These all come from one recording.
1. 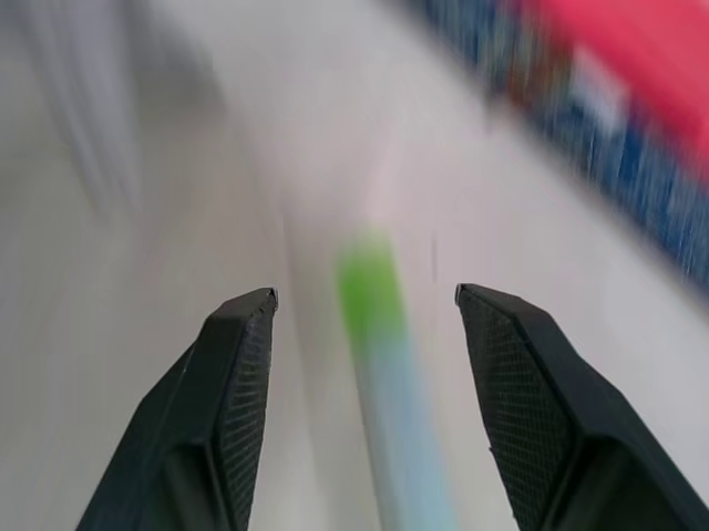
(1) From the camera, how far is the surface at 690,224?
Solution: Approx. 241 mm.
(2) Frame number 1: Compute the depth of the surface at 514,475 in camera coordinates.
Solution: Approx. 73 mm.
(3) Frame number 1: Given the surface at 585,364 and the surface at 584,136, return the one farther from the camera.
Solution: The surface at 584,136.
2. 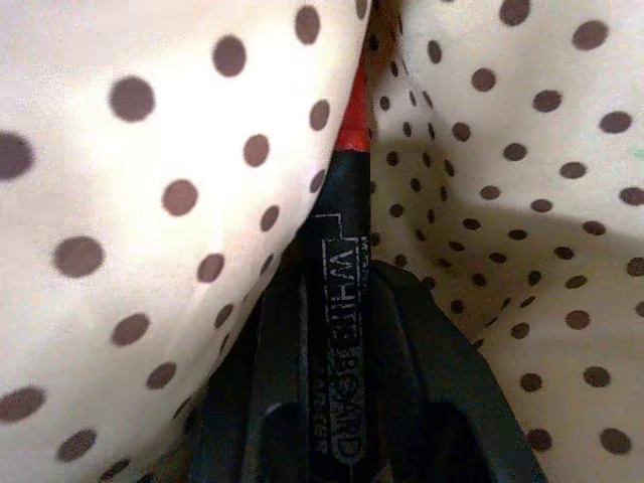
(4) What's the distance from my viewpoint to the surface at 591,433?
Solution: Approx. 69 mm.
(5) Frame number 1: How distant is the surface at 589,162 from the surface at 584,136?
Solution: Approx. 15 mm.
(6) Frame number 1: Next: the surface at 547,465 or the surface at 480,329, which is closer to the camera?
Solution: The surface at 547,465.
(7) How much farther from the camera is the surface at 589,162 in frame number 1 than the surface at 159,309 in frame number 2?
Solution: 203 mm.
